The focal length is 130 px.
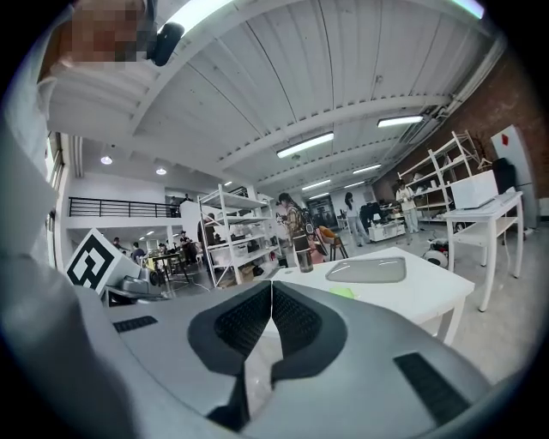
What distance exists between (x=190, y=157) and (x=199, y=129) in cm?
68.0

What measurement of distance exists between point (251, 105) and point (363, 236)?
416.4cm

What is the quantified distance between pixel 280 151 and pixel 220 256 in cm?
235.6

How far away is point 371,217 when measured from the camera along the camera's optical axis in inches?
175.84

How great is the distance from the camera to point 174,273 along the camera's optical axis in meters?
3.642

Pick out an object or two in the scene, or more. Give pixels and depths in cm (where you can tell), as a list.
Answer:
- dish [364, 272]: 51.1 cm
- vegetable [343, 293]

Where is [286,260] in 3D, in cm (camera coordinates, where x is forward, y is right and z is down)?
(325.9, 32.7, 112.2)

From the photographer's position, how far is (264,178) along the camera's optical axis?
4.526m

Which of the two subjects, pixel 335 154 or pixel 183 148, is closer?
pixel 183 148

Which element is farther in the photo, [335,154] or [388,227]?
[335,154]

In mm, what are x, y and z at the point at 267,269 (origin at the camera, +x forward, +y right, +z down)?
(2882, -146, 1222)

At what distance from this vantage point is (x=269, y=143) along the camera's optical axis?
2360 mm

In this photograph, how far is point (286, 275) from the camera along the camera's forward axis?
2.524 ft

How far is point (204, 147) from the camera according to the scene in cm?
222.8

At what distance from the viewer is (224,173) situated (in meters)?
3.143

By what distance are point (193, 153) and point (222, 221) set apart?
1.614 meters

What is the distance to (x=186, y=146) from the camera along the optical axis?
2.032 meters

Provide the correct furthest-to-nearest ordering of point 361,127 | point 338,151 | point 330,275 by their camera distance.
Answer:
1. point 338,151
2. point 361,127
3. point 330,275
